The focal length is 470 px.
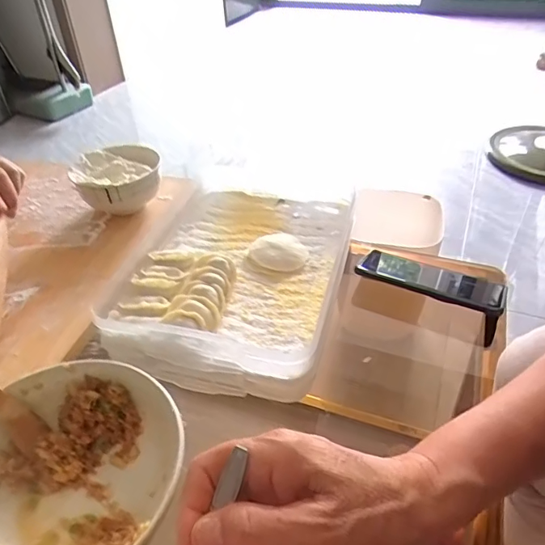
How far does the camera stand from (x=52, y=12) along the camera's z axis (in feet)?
6.402

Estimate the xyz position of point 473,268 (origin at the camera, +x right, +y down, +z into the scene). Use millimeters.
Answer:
(255, -5, 599)

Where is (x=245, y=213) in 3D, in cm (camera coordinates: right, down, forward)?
(-3.6, -8.0, 63.2)

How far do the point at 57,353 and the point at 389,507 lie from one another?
1.231 ft

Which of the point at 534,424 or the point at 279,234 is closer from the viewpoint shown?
the point at 534,424

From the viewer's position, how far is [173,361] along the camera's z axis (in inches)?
17.25

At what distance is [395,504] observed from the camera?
22.2 cm

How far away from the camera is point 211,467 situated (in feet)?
0.763

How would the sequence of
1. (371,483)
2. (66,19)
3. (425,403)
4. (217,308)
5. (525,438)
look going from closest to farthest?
1. (371,483)
2. (525,438)
3. (217,308)
4. (425,403)
5. (66,19)

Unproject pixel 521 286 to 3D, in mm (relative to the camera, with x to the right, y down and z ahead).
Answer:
(682, 39, 1287)

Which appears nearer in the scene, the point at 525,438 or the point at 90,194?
the point at 525,438

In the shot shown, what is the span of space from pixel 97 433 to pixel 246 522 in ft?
0.736

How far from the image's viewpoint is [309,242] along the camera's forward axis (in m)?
0.576

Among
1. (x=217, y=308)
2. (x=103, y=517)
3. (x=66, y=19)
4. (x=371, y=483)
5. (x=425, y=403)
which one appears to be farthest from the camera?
(x=66, y=19)

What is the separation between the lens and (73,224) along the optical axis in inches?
26.11

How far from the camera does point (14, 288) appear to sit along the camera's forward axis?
55.4 cm

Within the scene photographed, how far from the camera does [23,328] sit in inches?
19.95

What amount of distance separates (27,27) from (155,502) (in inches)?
86.74

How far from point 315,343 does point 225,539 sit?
215mm

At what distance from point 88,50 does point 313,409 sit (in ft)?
7.320

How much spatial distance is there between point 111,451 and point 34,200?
1.553ft

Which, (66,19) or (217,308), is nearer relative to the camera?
(217,308)

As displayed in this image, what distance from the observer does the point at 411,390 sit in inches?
41.13
